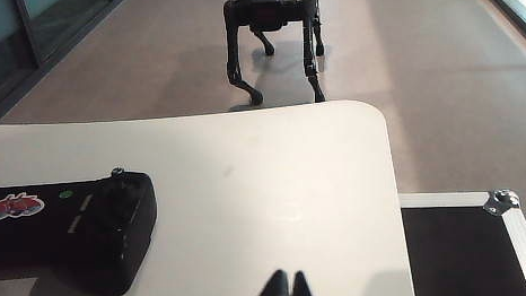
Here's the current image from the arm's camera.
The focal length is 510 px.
Still short of the reddish sticker after the jaws advance 0.1 metres straight ahead? Yes or no?

yes

how far left or right do the fingers have to go to be in line with the reddish sticker
No need to be exact.

0.26 metres to the left

